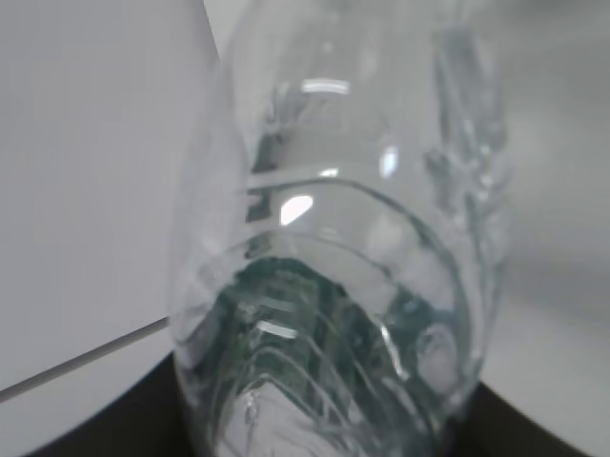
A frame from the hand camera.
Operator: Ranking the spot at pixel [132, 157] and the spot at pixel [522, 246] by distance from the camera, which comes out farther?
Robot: the spot at pixel [132, 157]
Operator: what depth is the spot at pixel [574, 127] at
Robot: 20.2 cm
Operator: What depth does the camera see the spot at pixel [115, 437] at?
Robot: 6.8 cm
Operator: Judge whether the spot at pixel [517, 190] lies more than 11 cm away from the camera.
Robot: yes
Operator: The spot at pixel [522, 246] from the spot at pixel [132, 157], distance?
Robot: 28.3 cm
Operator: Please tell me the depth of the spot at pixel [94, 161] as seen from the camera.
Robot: 35.2 cm
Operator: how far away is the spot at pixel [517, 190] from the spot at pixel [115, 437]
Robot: 21.7 cm
